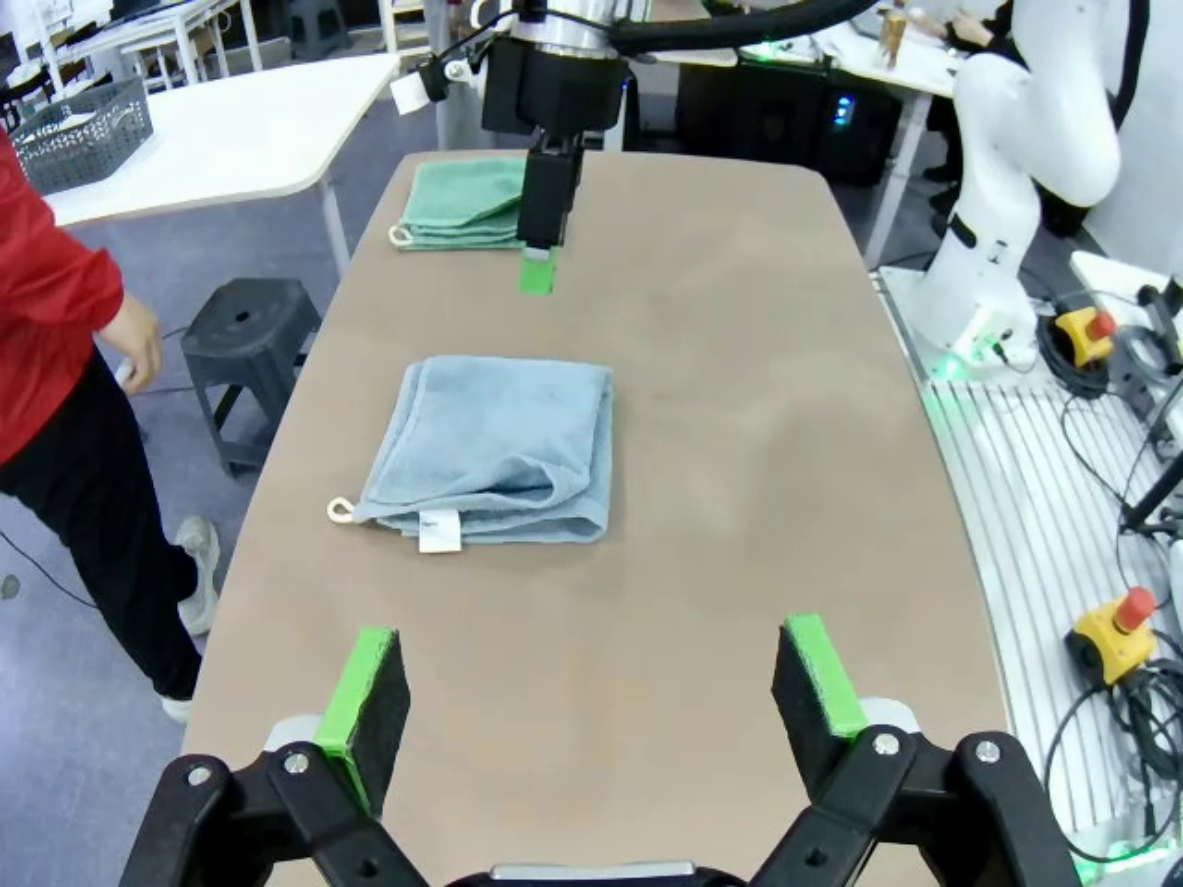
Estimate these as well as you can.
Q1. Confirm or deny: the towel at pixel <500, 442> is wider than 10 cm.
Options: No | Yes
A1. Yes

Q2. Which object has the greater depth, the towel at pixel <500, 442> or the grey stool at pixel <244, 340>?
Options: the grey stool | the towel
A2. the grey stool

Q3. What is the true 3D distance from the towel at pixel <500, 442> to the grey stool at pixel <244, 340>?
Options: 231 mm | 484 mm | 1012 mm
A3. 1012 mm

